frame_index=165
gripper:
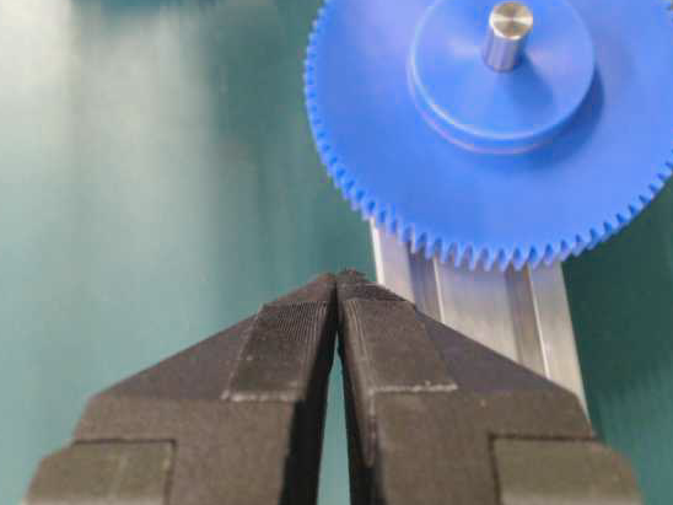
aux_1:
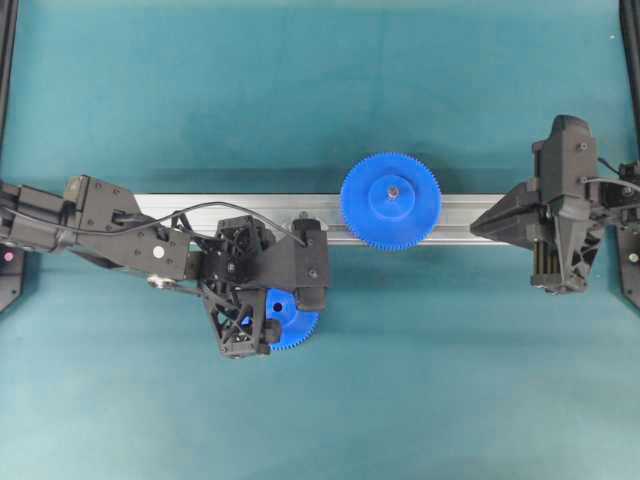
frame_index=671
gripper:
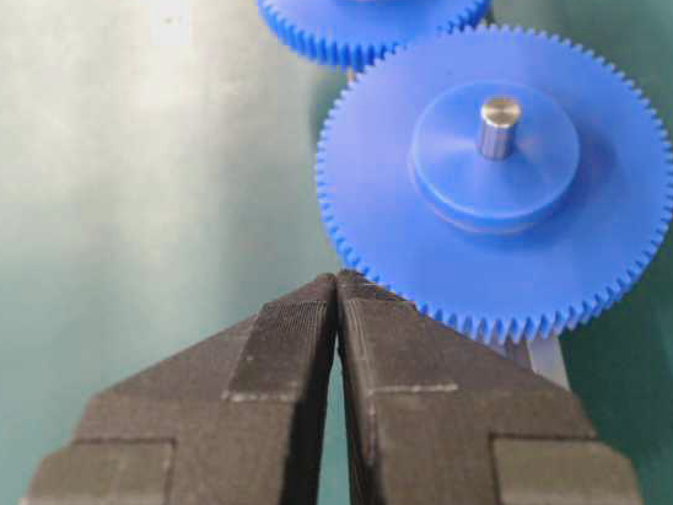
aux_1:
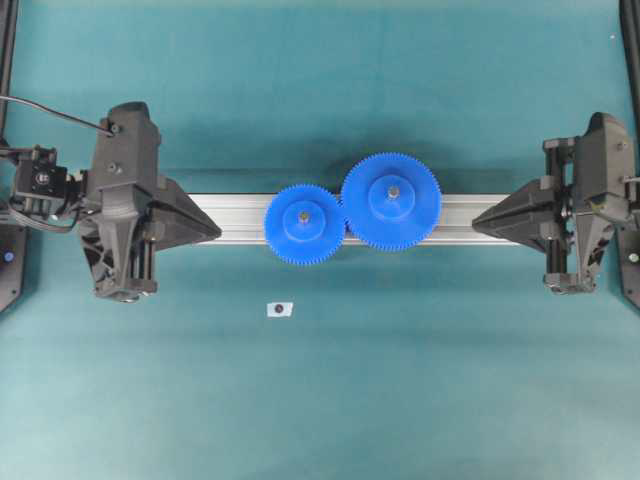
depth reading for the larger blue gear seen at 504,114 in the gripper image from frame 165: 22.7 centimetres
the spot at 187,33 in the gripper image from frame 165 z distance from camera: 31.2 centimetres
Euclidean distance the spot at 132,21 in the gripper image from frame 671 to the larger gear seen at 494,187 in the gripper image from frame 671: 21.1 centimetres
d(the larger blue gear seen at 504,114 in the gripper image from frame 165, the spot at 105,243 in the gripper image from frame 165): 15.0 centimetres
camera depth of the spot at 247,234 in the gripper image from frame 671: 31.9 centimetres
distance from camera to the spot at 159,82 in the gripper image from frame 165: 30.7 centimetres
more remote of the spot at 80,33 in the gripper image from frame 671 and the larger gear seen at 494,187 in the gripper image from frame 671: the spot at 80,33 in the gripper image from frame 671
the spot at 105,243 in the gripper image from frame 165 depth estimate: 29.0 centimetres
